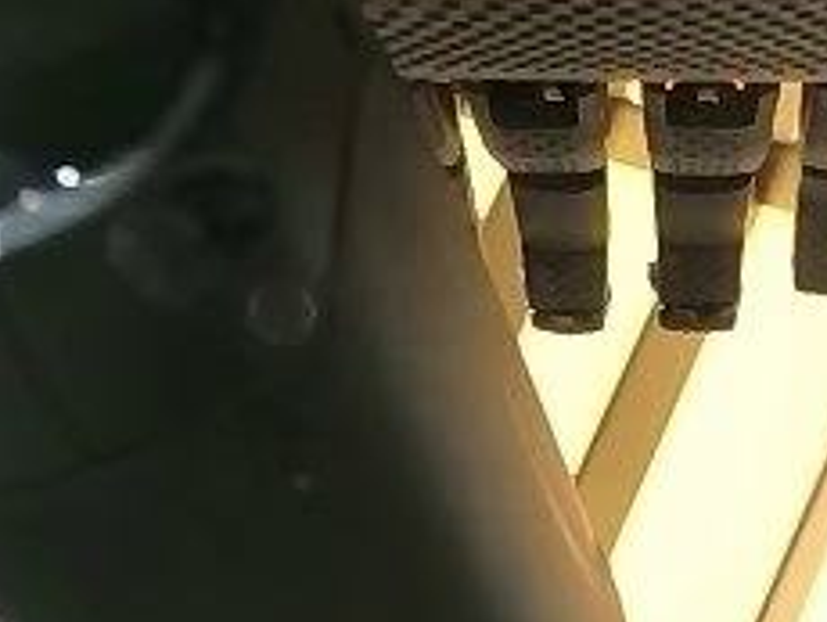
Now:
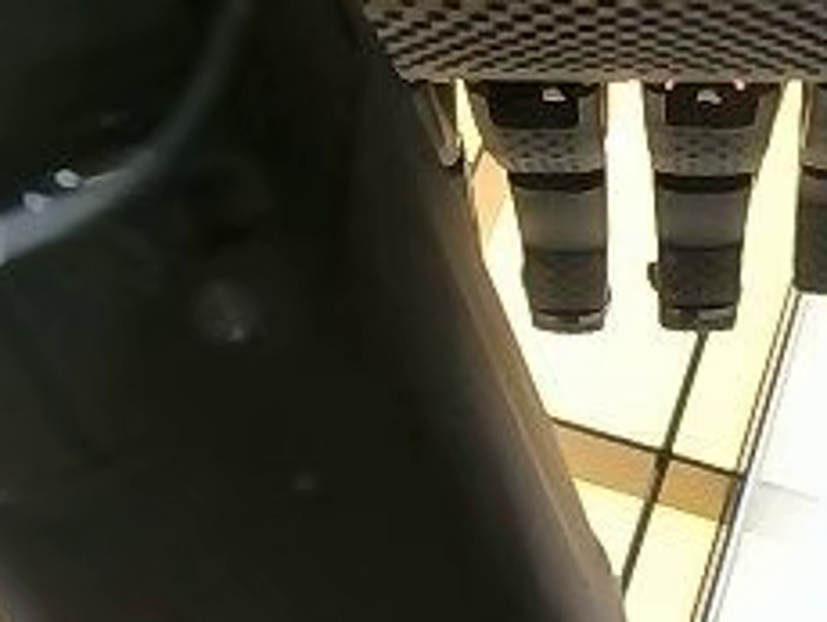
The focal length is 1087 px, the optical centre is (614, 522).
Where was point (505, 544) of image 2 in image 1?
on the gripper
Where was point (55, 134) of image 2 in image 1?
on the gripper
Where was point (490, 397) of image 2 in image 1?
on the gripper
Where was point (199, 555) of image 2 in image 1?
on the gripper
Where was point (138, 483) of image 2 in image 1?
on the gripper
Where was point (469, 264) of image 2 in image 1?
on the gripper
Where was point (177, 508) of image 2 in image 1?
on the gripper
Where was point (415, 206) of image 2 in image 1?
on the gripper
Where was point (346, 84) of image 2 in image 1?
on the gripper
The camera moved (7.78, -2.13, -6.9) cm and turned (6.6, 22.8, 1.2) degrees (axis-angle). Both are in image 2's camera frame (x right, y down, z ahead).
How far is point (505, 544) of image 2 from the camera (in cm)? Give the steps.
Same point in image 1: it moves with the camera, so can't triangulate
Depth by eye ~ 5.5 cm
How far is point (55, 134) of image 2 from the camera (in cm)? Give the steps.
Same point in image 1: it moves with the camera, so can't triangulate
Depth by eye ~ 4.3 cm
